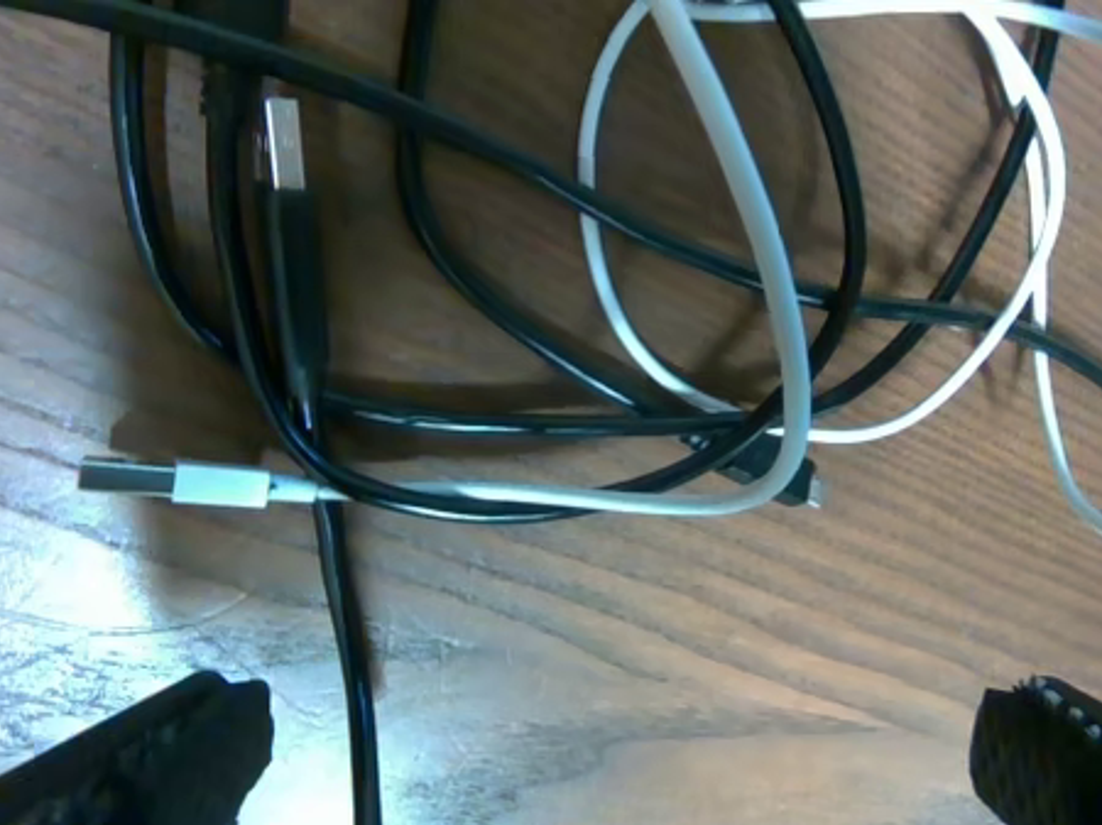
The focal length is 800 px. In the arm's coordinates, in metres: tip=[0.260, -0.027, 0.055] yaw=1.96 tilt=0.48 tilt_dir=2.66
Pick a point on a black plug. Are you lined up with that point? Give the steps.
Black plug: at (280, 148)
Spot straight below the gripper: (499, 563)
Offset right in the picture ~ -0.036 m
Offset up in the picture ~ 0.074 m
Picture right, in the arm's axes = (cos(yaw), sin(yaw)) = (cos(1.96), sin(1.96)) = (-0.379, 0.925)
Picture up, in the arm's axes = (-sin(yaw), cos(yaw)) = (-0.925, -0.379)
Move = offset right * picture right + offset up * picture up = -0.036 * (-0.379, 0.925) + 0.074 * (-0.925, -0.379) = (-0.055, -0.061) m
New position = tip + move = (0.260, -0.027) + (-0.055, -0.061) = (0.205, -0.088) m
Length of the move = sqrt((-0.055)**2 + (-0.061)**2) = 0.082 m
Lined up (within 0.02 m)? 0.082 >= 0.02, so no
